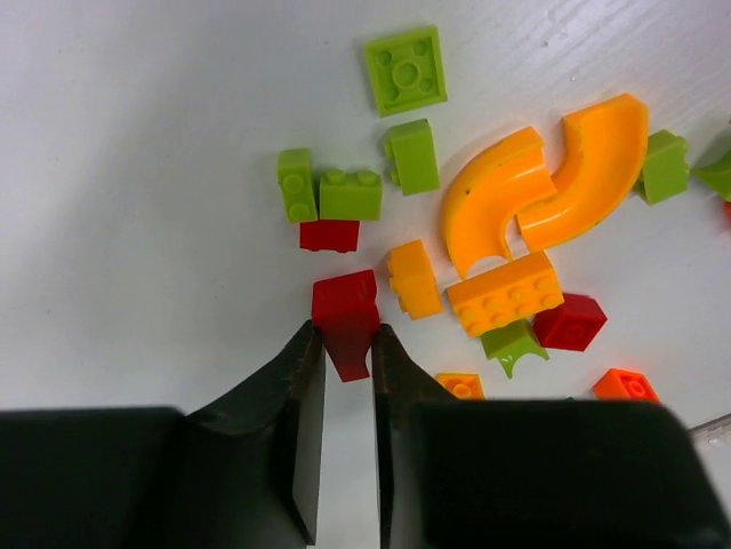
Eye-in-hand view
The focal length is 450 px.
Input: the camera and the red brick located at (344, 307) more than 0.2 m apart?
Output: no
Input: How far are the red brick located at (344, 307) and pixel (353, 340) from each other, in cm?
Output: about 1.5 cm
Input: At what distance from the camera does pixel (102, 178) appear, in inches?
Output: about 4.4 in
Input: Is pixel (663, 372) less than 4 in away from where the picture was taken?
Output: no
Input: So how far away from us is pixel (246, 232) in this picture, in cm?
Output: about 12.5 cm
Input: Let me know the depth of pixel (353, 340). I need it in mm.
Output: about 140 mm
